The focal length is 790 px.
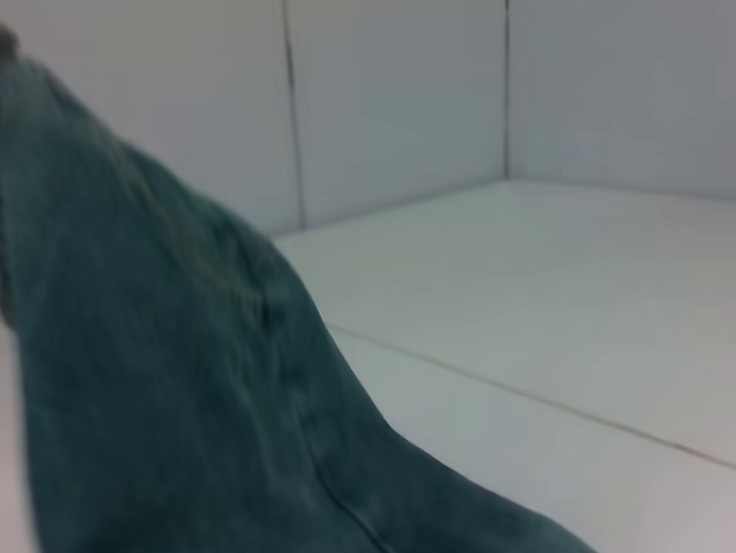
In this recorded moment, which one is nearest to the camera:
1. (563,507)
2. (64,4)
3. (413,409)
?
(563,507)

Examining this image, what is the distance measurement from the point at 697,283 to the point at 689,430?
0.279 m

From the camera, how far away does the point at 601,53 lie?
101.2cm

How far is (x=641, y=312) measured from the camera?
60.9 cm

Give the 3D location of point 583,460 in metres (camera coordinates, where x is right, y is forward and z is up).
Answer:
(0.108, 0.399, -0.093)

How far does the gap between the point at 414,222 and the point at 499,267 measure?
232mm

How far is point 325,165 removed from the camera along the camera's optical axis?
36.51 inches

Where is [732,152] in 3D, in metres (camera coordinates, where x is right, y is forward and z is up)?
(0.433, 0.953, 0.147)

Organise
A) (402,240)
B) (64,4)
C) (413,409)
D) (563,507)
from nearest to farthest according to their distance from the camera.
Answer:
(563,507) < (413,409) < (64,4) < (402,240)

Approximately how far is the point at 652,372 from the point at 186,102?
20.59 inches

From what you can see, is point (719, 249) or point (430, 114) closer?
point (719, 249)

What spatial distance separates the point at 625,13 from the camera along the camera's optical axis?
97.7 cm

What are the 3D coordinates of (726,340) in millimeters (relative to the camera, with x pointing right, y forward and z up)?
(245, 546, -44)

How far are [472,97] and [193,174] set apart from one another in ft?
1.343

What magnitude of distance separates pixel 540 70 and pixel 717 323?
1.904ft

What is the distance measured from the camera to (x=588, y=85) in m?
1.036

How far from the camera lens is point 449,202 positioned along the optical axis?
1.059 metres

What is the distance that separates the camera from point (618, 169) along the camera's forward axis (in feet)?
3.432

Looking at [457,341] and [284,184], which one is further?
[284,184]

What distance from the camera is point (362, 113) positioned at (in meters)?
0.940

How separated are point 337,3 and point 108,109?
28.3 cm

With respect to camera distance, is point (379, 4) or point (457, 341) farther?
point (379, 4)

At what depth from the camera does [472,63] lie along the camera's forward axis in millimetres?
1031
